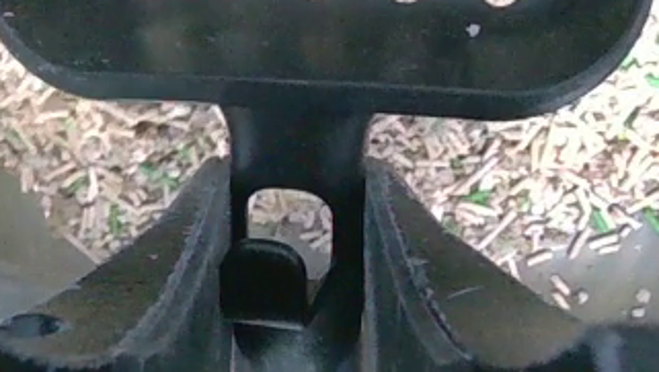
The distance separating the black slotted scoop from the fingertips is 2.7 cm.
